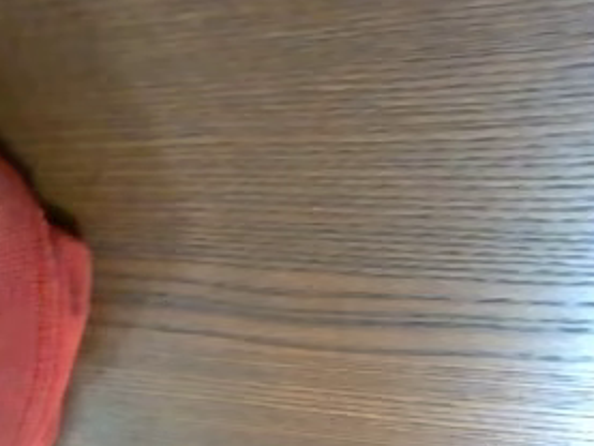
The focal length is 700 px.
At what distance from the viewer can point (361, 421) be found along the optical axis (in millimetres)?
224

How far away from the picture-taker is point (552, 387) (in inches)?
8.01

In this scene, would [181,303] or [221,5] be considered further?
[181,303]

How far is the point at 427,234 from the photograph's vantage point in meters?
0.184

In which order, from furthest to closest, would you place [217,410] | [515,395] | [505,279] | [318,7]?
[217,410] → [515,395] → [505,279] → [318,7]

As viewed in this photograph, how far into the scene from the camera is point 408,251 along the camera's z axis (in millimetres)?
187

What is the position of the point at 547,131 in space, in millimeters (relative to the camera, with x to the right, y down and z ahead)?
(53, -19, 165)

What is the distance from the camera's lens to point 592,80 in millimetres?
158

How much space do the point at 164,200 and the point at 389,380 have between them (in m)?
0.086

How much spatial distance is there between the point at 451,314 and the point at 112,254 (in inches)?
3.84

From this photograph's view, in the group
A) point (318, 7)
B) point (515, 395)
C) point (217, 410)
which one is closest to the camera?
point (318, 7)

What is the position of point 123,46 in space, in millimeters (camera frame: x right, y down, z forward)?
(-43, -43, 168)

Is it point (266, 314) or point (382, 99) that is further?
point (266, 314)

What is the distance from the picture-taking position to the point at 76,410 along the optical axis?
250 mm

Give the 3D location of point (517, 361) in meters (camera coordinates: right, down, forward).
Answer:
(0.059, 0.038, 0.200)

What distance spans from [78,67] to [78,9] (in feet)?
0.048

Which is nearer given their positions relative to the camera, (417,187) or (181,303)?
(417,187)

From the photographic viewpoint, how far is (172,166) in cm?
18.4

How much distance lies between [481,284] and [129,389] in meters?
0.123

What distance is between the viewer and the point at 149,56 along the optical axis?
0.169 metres

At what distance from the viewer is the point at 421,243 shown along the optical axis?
18.5 centimetres

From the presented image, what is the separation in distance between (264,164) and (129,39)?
0.045 meters

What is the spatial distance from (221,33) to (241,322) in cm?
8.8
